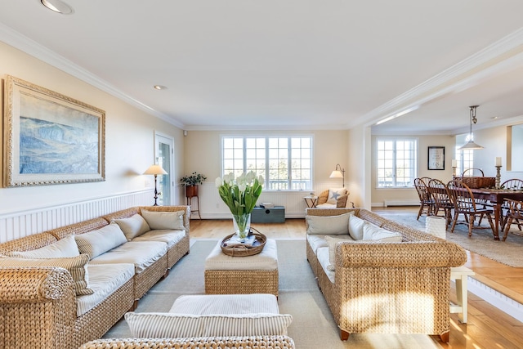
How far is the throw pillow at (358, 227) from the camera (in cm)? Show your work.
Opposite edges: (354, 215), (354, 240)
Physical size: about 29.3 cm
Apparent size = 240 - 215 = 25 px
Focal length: about 240 px
Depth = focal length * physical size / apparent size = 240 * 29.3 / 25 = 281.3 cm
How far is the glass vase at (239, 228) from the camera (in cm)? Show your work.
Opposite edges: (243, 214), (243, 239)
Physical size: about 27.5 cm
Apparent size = 239 - 214 = 25 px
Depth = focal length * physical size / apparent size = 240 * 27.5 / 25 = 264.0 cm
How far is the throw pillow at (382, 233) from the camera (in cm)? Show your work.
Opposite edges: (362, 232), (401, 235)
Physical size: about 36.2 cm
Apparent size = sqrt((401 - 362)^2 + (235 - 232)^2) = 39 px
Depth = focal length * physical size / apparent size = 240 * 36.2 / 39 = 222.8 cm
